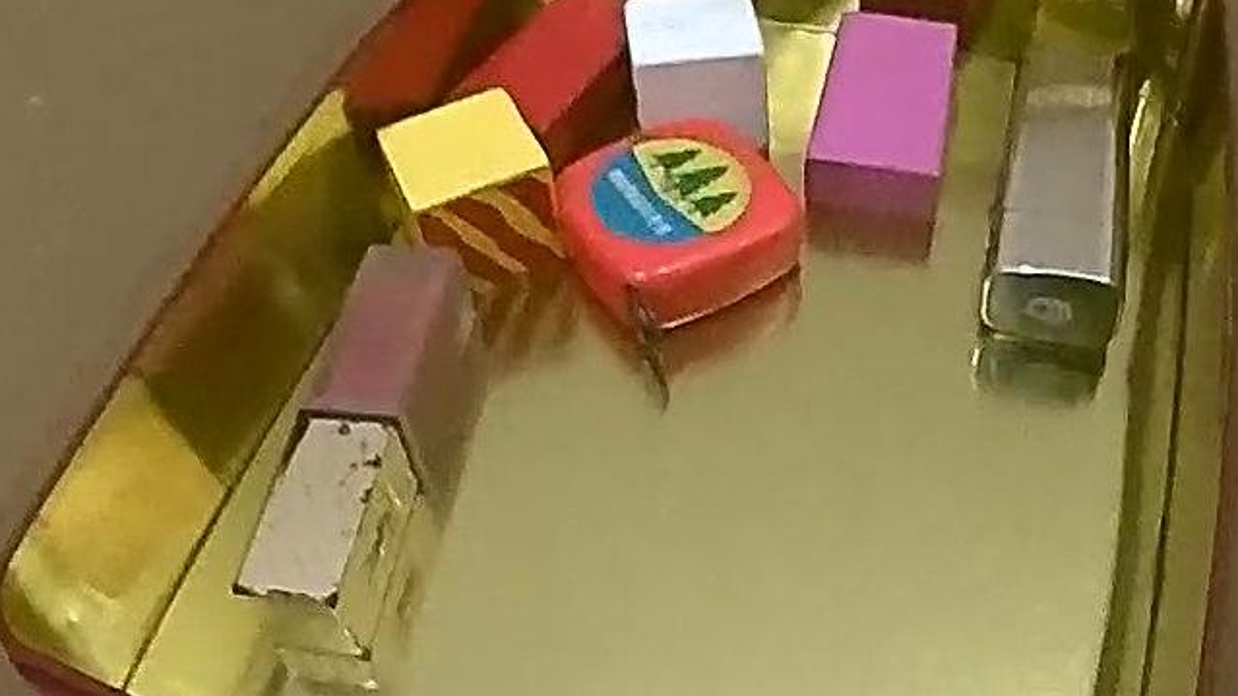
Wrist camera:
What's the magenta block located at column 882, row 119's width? 2.8cm.
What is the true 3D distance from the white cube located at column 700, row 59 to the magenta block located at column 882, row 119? 4.1cm.
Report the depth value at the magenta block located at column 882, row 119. 24.2cm.
